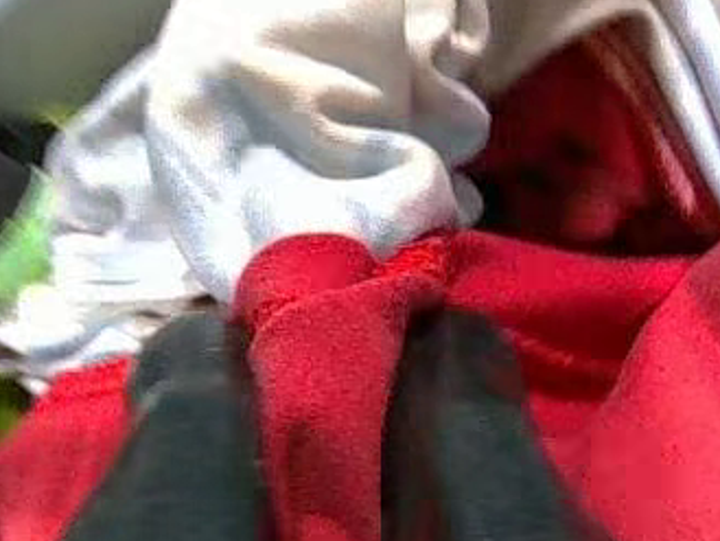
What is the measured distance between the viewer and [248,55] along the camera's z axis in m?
0.105

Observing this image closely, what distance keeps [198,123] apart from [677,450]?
0.209ft

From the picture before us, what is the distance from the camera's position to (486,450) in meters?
0.068

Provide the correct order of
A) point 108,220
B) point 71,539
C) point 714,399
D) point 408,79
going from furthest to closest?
point 108,220 → point 408,79 → point 714,399 → point 71,539

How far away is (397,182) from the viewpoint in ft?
0.350

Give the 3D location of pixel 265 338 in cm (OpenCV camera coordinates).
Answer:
(-0.9, 0.6, 7.8)

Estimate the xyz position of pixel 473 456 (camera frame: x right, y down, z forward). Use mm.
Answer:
(8, 14, 68)

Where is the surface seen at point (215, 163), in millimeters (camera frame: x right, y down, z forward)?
(-18, -13, 106)

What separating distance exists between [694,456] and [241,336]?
0.147ft

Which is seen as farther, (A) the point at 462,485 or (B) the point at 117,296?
(B) the point at 117,296

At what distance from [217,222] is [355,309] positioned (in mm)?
33

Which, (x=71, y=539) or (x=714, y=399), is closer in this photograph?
(x=71, y=539)

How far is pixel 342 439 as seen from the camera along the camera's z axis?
74 millimetres

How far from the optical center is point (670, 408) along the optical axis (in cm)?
9.3

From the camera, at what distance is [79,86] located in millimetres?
209

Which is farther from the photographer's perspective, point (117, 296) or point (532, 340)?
point (117, 296)

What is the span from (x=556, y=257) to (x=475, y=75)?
3.0cm

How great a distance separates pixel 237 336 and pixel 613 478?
0.042m

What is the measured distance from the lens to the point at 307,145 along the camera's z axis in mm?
106

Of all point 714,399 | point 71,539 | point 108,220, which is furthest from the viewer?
point 108,220

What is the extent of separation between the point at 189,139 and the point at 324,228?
2.1 cm

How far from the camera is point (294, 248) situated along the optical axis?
0.095m

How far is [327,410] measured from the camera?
0.074 meters
